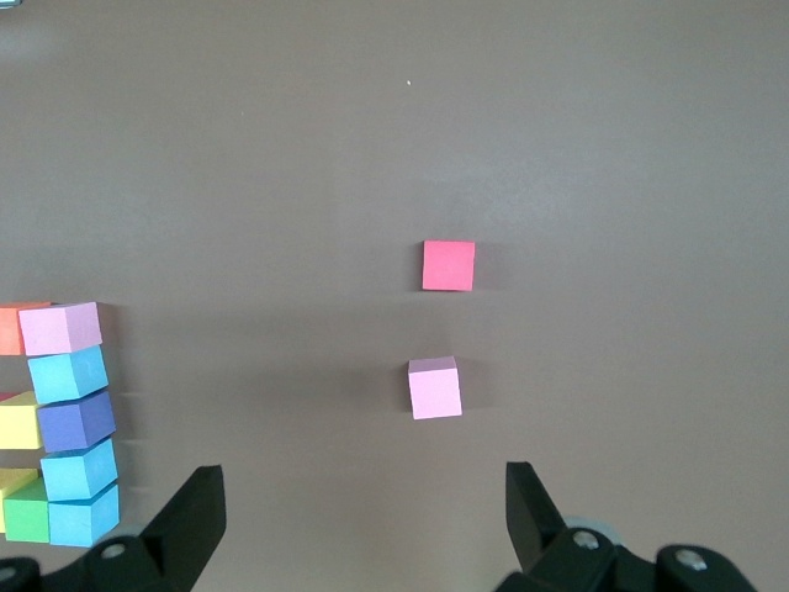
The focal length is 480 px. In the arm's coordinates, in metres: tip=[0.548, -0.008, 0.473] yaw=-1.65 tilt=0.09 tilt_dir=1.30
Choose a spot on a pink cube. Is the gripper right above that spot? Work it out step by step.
Pink cube: pixel (434, 382)
Where the gripper would land: (416, 306)
Gap right in the picture ≈ 0.023 m
Gap up in the picture ≈ -0.087 m
Picture right, in the arm's axes = (cos(yaw), sin(yaw)) = (cos(-1.65), sin(-1.65)) = (-0.079, -0.997)
Picture up, in the arm's axes = (-sin(yaw), cos(yaw)) = (0.997, -0.079)
Move = gap right · picture right + gap up · picture up = 0.023 · (-0.079, -0.997) + (-0.087) · (0.997, -0.079) = (-0.089, -0.016) m
Target = tip + move = (0.548, -0.008) + (-0.089, -0.016) = (0.459, -0.024) m
Distance to move = √((-0.089)² + (-0.016)²) = 0.090 m
Lined up (within 0.02 m)? 0.090 ≥ 0.02, so no
